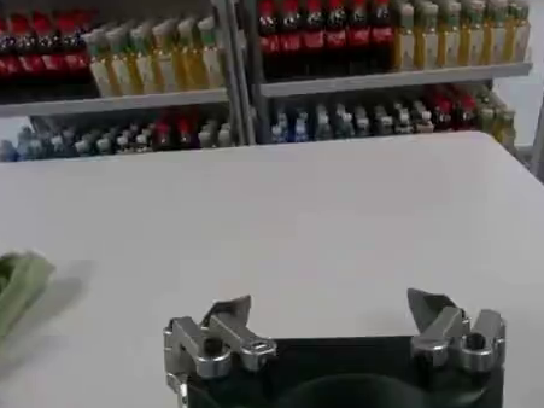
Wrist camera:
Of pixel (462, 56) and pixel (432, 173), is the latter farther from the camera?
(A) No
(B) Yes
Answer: A
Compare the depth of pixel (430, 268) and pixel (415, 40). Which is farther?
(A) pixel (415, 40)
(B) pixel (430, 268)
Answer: A
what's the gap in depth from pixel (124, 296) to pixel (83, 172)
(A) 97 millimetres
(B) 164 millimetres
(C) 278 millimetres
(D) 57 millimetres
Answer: C
